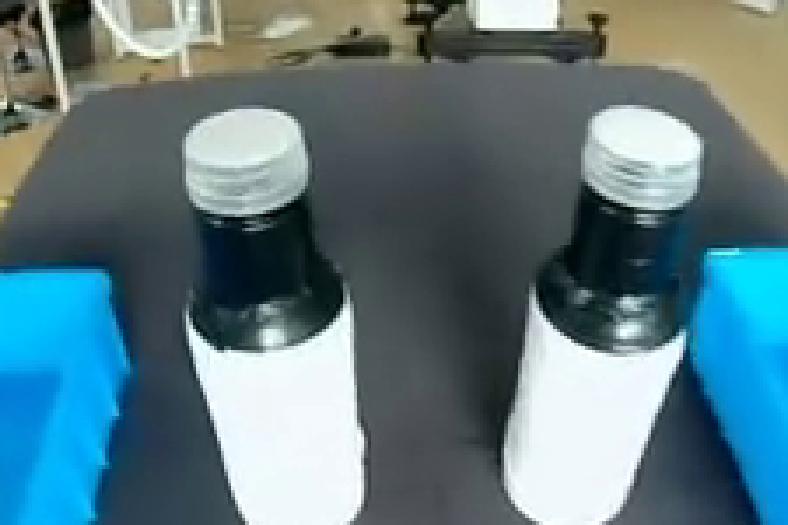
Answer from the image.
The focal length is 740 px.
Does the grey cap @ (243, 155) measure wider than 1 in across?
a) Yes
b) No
a
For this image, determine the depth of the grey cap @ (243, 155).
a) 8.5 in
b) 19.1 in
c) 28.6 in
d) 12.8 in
a
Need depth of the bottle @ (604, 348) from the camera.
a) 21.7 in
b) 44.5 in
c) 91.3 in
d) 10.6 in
d
